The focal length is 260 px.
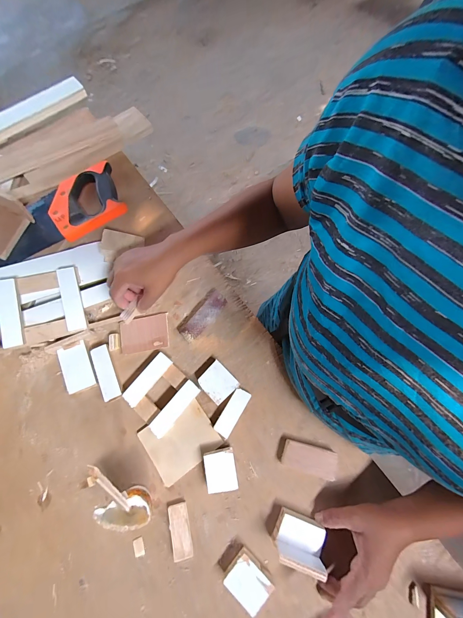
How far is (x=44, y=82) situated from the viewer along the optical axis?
5.930ft

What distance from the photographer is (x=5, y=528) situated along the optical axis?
35.9cm

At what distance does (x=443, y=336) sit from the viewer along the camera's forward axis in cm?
18.2

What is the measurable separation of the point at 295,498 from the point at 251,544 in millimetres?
87

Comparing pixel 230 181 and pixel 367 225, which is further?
pixel 230 181

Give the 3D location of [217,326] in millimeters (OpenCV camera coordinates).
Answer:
(-25, 31, 457)

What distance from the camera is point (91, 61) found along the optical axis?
63.69 inches

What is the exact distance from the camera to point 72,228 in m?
0.453

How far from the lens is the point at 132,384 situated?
40.4 centimetres

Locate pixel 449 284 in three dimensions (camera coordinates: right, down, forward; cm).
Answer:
(14.4, -1.6, 17.0)

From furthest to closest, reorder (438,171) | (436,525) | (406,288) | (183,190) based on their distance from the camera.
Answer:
(183,190)
(436,525)
(406,288)
(438,171)

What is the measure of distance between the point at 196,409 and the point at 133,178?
0.478 meters

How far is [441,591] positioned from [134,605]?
41.3cm

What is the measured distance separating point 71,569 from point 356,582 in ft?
1.217

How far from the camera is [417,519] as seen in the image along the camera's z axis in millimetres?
331

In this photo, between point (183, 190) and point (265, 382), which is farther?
point (183, 190)

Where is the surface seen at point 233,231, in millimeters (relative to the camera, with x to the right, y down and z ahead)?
(3, -120, 399)

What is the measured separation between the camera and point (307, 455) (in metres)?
0.386

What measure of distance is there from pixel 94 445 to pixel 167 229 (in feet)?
1.290

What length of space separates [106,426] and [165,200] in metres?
1.345

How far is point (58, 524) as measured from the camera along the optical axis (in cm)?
36.3

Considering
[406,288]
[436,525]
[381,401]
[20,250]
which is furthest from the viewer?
[20,250]

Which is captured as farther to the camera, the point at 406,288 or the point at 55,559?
the point at 55,559
